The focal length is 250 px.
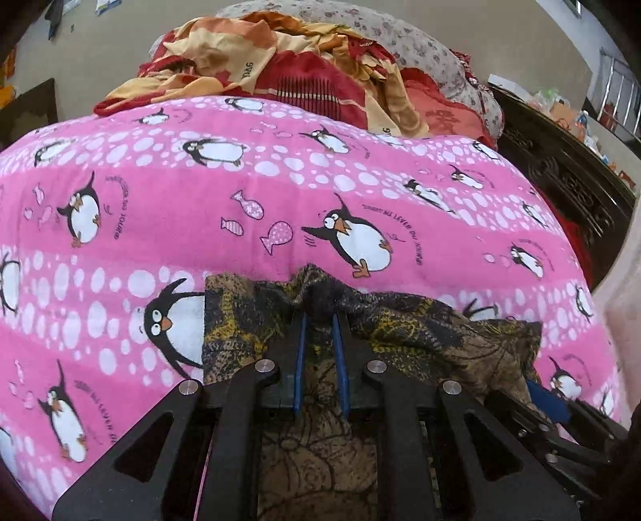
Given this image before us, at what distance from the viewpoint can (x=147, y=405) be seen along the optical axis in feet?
0.239

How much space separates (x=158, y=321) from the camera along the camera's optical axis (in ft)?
0.303

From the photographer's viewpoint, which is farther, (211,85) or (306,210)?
(211,85)

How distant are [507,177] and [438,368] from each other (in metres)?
0.330

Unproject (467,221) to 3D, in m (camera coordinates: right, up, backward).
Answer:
(0.140, 0.037, -0.197)

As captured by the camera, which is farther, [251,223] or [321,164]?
[321,164]

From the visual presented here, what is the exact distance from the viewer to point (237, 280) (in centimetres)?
10.7

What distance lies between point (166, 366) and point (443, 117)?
31.23 inches

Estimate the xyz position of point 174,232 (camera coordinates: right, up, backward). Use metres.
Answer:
(-0.076, 0.016, -0.114)

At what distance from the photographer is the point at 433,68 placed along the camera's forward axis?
1.834 ft

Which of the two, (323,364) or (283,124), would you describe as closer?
(323,364)

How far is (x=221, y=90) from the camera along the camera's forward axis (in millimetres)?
257

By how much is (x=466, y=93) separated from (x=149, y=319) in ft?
3.378

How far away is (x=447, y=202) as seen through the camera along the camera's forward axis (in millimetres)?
216

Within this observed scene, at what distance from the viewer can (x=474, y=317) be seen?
0.140 m

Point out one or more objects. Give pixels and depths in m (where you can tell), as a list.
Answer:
- grey floral pillow (409, 44)
- pink penguin-print blanket (281, 192): 0.147 m
- crumpled red-and-orange bedcover (281, 68): 0.428 m
- metal railing (617, 96)
- small brown-and-yellow patterned garment (461, 345): 0.111 m
- pale floor (100, 56)

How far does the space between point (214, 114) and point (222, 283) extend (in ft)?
0.688

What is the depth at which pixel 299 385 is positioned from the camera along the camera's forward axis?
7.1 cm
